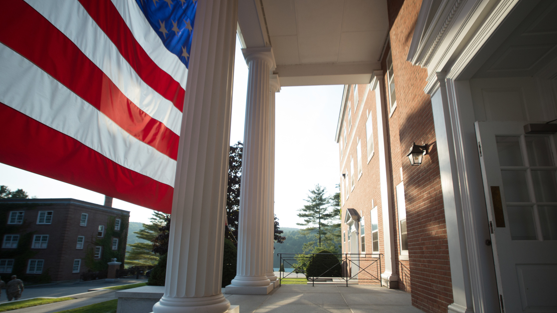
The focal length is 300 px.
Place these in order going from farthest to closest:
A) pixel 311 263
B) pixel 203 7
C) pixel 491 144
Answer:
pixel 311 263
pixel 203 7
pixel 491 144

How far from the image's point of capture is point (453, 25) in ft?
12.3

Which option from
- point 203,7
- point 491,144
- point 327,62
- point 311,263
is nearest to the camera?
point 491,144

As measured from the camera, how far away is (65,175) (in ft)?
11.3

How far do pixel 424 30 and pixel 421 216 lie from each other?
126 inches

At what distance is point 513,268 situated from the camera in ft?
10.4

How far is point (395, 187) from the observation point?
31.9 feet

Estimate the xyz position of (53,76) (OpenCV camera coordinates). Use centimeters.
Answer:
(-252, -90, 347)

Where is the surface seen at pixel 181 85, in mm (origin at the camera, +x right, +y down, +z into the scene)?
(-1878, -1386, 5930)

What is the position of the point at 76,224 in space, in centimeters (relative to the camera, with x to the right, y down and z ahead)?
(-2777, 938, 4233)

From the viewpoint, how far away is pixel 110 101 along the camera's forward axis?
4.31 meters

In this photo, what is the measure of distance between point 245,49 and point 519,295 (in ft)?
28.8

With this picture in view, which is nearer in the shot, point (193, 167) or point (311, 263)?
point (193, 167)

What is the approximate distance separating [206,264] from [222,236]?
0.45m

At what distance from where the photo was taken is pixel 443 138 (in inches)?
160

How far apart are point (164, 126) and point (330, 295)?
18.4 feet

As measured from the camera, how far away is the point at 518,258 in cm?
319

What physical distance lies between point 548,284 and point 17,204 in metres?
54.1

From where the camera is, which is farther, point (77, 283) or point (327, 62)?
point (77, 283)

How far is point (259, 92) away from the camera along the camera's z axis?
29.0ft

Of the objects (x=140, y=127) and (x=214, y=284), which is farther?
(x=140, y=127)

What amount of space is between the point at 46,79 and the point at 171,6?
9.50ft

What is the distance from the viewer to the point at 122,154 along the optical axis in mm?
4434
